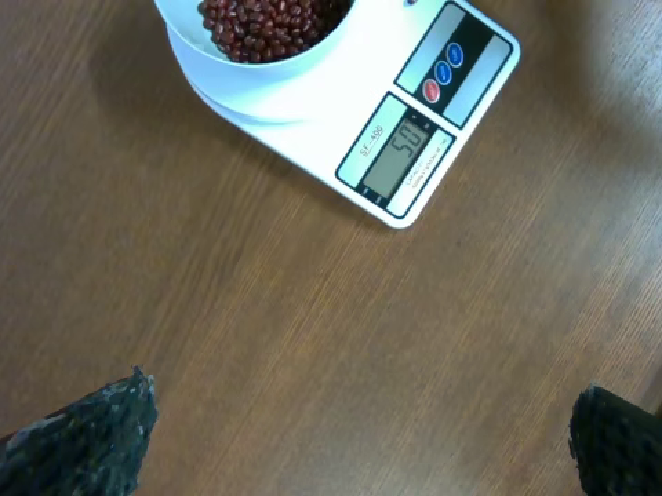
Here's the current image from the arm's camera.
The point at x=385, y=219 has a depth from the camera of 30.0 cm.
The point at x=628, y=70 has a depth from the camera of 29.6 cm.
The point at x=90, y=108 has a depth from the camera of 34.4 cm.
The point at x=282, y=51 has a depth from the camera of 27.4 cm.
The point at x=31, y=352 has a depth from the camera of 34.7 cm.
